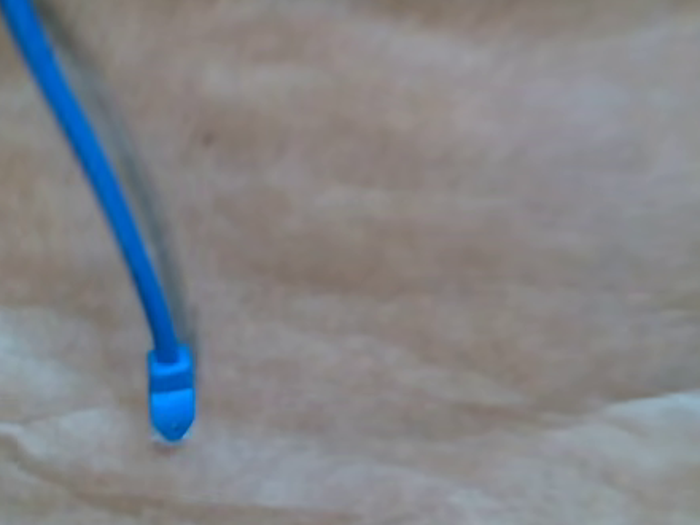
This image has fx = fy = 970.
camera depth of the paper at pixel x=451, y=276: 27.5 cm.
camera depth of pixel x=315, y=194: 25.9 cm.
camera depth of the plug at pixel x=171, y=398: 26.8 cm.
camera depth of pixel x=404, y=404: 29.6 cm.
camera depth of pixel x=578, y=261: 28.0 cm.
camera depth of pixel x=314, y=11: 24.3 cm.
